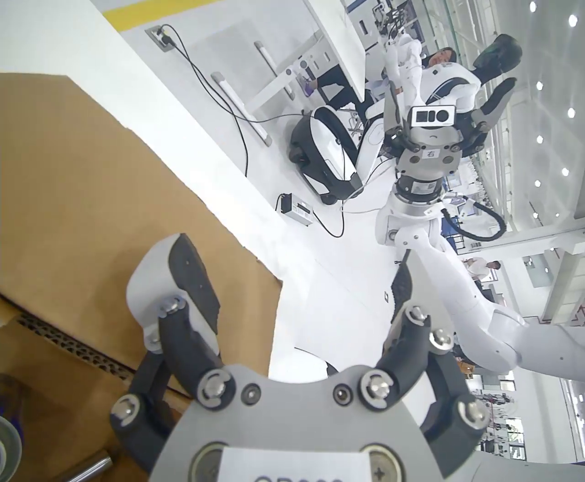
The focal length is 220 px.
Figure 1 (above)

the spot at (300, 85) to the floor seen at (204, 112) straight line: 4.7 feet.
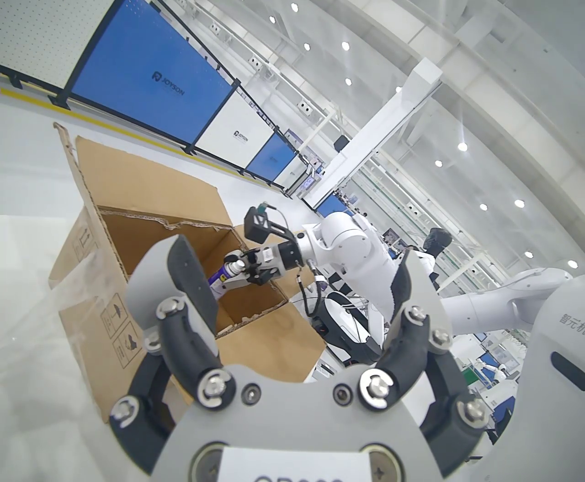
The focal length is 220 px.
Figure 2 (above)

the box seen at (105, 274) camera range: 0.8 feet.
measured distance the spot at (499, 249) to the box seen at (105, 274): 38.1 feet.
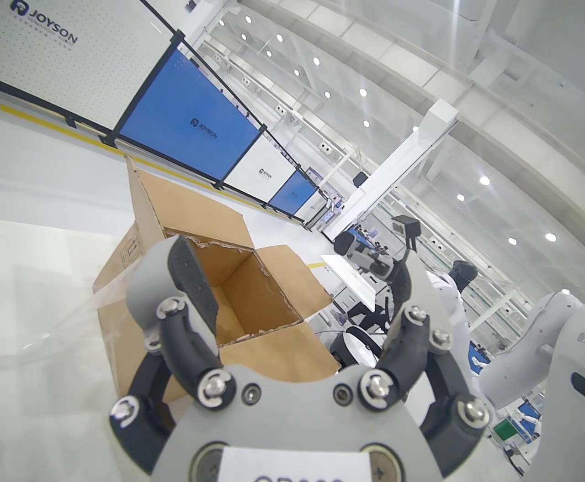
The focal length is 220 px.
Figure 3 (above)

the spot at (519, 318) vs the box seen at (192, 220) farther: The spot at (519, 318).
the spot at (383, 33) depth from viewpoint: 23.4 feet.
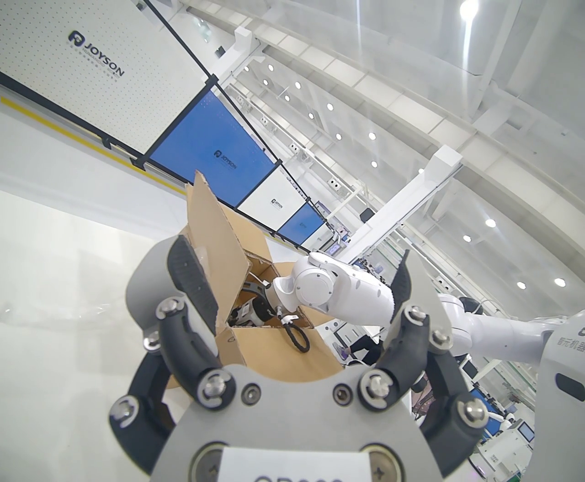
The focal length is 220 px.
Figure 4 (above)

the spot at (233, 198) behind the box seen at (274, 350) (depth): 10.0 feet.
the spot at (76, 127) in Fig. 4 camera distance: 5.6 feet.
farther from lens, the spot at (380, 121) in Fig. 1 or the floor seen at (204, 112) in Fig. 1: The spot at (380, 121) in Fig. 1.
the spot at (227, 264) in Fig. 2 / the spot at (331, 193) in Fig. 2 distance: 26.9 feet.
